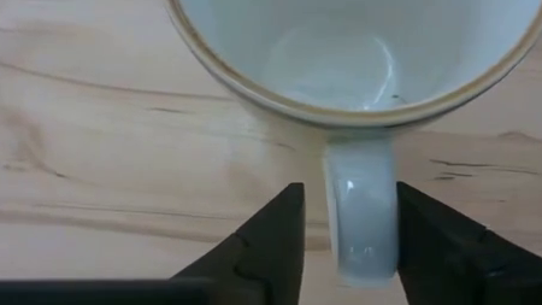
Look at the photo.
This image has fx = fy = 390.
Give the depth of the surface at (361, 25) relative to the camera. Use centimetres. Roughly 16.3 centimetres.
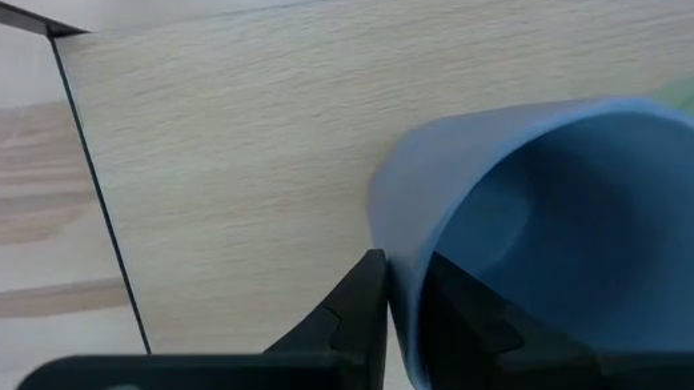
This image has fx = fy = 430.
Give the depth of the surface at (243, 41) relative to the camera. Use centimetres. Roughly 19.6 centimetres.
